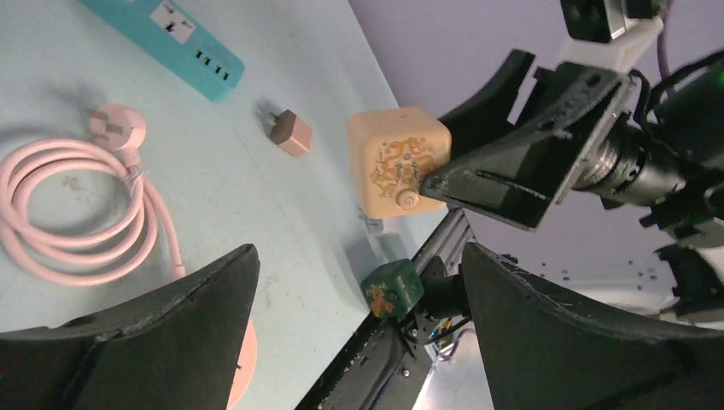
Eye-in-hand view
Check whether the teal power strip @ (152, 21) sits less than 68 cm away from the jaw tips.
Yes
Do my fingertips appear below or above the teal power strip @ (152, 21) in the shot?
Below
